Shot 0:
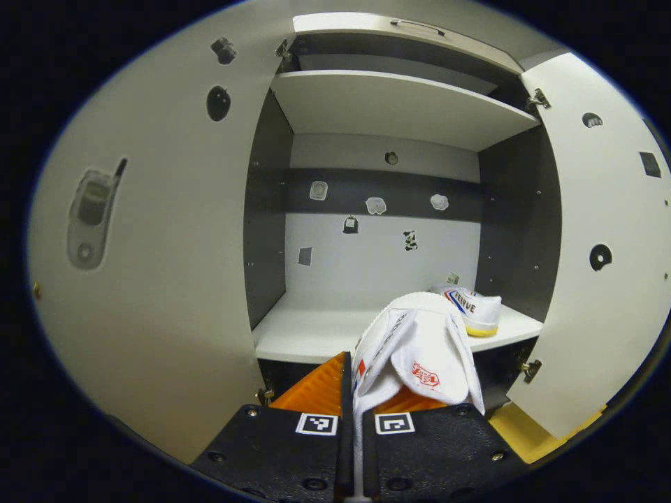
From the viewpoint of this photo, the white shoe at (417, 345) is 12cm away.
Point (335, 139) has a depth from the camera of 49cm.
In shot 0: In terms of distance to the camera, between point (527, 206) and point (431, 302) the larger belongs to point (527, 206).
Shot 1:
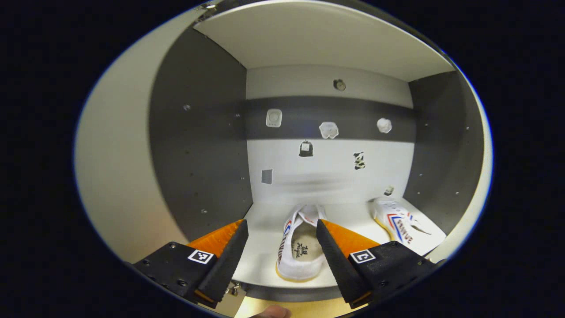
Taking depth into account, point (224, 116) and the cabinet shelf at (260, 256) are 29cm apart.
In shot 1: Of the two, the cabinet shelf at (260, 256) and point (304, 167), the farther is point (304, 167).
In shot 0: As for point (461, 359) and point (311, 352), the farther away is point (311, 352).
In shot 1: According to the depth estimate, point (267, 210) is 37cm from the camera.
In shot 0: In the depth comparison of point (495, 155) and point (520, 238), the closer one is point (520, 238).
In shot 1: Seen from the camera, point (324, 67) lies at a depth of 29cm.
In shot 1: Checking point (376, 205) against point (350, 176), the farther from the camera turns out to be point (350, 176).
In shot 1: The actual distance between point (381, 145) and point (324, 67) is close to 29cm.
